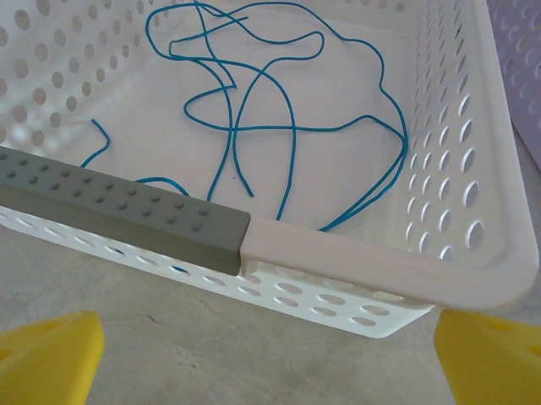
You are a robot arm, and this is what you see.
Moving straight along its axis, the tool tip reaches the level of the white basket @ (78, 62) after 13.9 cm.
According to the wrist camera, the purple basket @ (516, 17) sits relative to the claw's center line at 8.9 cm up.
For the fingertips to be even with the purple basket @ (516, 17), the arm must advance 19.9 cm.
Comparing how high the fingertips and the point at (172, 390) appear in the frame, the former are higher.
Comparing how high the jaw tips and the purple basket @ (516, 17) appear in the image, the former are lower.
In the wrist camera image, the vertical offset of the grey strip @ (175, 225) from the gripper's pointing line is 3.5 cm up.
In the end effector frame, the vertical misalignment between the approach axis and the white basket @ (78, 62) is 6.2 cm up.
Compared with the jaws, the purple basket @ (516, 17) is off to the right.
